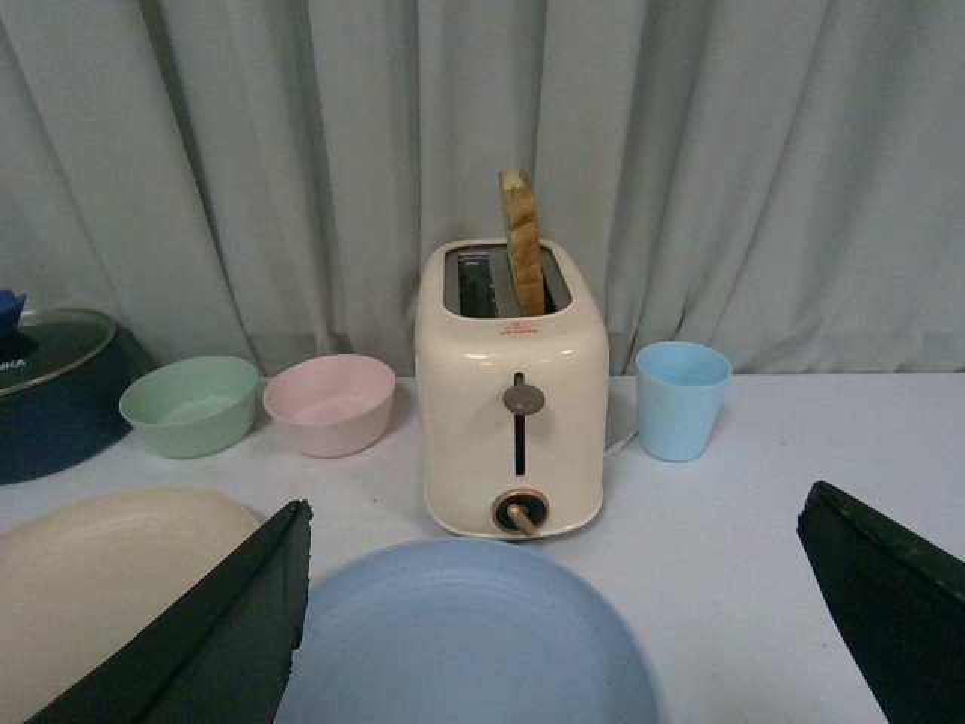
**Question:** The blue cup sits toward which compass direction, east or west, if this photo was taken with the camera level and looking south?
**Answer:** west

**Question:** Would a small leftward shift of the gripper, as seen by the wrist camera, take it away from or toward the blue cup?
**Answer:** away from

**Question:** Which side edge of the frame is the cream-beige plate seen at x=98, y=566 closest to: left or right?
**Answer:** left

